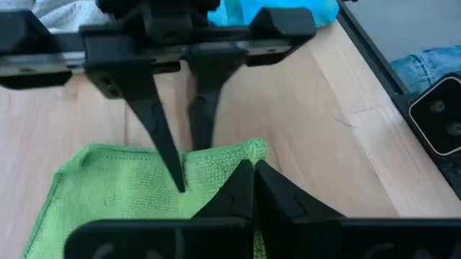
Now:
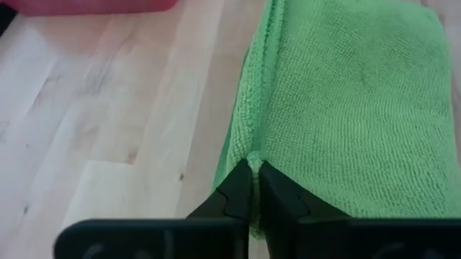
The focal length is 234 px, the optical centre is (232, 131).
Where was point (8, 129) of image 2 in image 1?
out of view
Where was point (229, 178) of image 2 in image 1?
on the gripper
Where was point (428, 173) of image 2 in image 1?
out of view
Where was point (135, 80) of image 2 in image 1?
out of view
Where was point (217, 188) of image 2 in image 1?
on the gripper
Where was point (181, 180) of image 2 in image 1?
out of view
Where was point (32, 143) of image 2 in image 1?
out of view
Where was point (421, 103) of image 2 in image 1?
out of view
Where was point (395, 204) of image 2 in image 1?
out of view
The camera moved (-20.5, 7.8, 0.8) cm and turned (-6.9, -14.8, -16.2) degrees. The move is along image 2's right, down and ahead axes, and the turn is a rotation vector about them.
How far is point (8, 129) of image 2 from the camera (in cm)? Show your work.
Same point in image 1: out of view, so can't triangulate
Depth by eye ≈ 23.6 cm
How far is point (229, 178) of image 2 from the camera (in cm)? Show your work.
Same point in image 1: it moves with the camera, so can't triangulate
Depth by eye ≈ 8.5 cm
